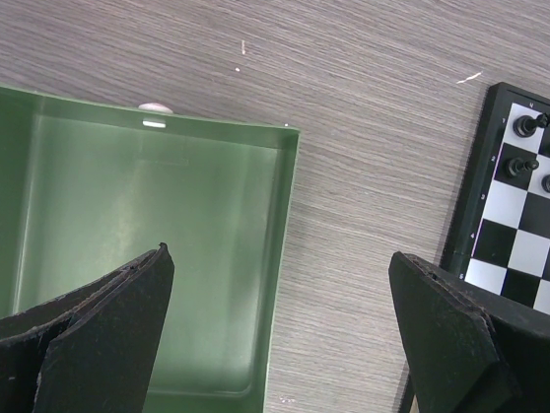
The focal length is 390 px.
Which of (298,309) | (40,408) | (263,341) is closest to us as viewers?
(40,408)

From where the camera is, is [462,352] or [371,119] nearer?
[462,352]

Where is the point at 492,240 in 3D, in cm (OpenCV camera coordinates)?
(17.1, 2.6, 29.5)

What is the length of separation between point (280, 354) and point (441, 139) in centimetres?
21.4

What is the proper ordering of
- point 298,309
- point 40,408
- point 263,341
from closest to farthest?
point 40,408
point 263,341
point 298,309

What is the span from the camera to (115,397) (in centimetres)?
10.0

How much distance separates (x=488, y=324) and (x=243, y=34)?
10.84 inches

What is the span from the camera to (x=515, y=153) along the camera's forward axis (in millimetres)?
299

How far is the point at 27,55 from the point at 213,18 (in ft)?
0.440

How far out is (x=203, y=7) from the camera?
0.293 metres

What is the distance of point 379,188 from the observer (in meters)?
0.304

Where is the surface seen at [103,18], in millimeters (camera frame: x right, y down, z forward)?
(-124, -136, 286)

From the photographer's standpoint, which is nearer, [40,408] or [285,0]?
[40,408]

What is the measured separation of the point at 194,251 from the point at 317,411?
157 millimetres

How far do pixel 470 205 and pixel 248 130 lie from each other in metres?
0.183

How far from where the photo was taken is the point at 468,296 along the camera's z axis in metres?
0.094

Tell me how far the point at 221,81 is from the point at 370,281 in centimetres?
19.2

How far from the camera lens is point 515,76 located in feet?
1.040

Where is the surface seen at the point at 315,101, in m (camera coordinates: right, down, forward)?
(0.032, -0.081, 0.300)

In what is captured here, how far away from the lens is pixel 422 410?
4.50 inches

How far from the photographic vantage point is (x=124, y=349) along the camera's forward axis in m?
0.106

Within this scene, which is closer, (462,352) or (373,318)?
(462,352)

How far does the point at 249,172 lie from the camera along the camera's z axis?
29.3 centimetres
